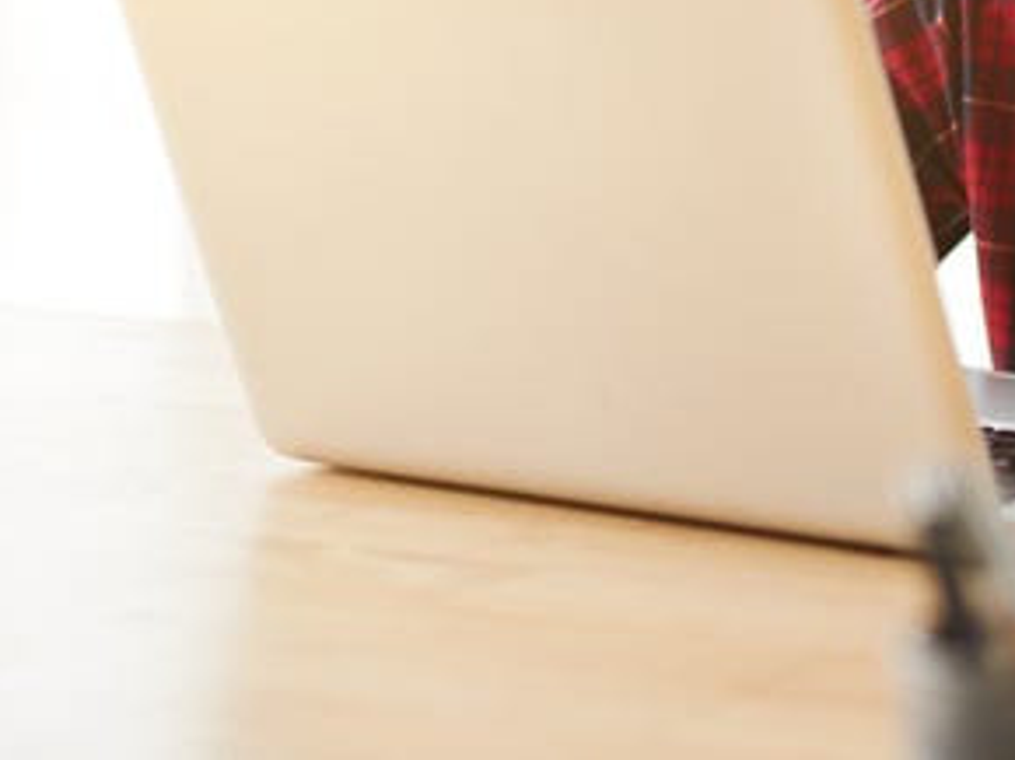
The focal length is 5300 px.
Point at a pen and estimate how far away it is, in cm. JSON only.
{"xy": [971, 569], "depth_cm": 147.0}
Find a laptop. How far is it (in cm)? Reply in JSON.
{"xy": [561, 197], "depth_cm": 203.4}
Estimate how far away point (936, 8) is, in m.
2.664
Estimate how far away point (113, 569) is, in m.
2.047
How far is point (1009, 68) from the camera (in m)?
2.636
